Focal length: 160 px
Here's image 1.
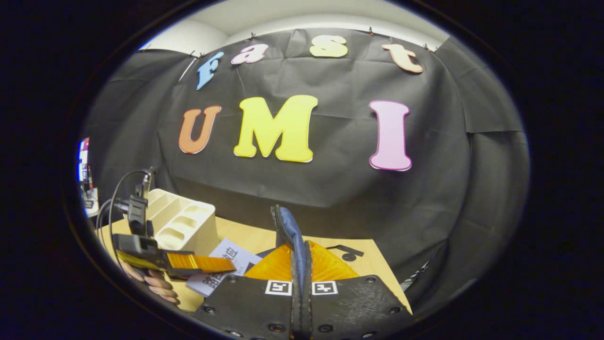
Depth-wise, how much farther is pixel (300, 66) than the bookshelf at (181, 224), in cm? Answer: 18 centimetres
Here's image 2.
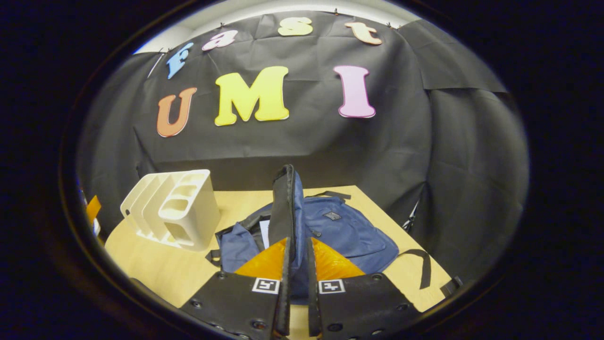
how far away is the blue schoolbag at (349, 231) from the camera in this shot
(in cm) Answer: 33 centimetres
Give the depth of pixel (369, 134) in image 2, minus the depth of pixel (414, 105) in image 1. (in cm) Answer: 20 centimetres
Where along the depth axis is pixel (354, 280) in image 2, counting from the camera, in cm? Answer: 6 centimetres
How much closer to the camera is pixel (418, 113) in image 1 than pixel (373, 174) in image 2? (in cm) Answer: 29 centimetres
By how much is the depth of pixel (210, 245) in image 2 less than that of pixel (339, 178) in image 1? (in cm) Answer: 19 centimetres
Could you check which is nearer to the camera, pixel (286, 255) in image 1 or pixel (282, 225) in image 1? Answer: pixel (286, 255) in image 1
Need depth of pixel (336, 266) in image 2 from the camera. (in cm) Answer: 9 centimetres
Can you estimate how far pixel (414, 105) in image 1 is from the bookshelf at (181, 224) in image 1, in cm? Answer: 92 centimetres
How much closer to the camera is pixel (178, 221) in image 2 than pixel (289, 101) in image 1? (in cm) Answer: 30 centimetres
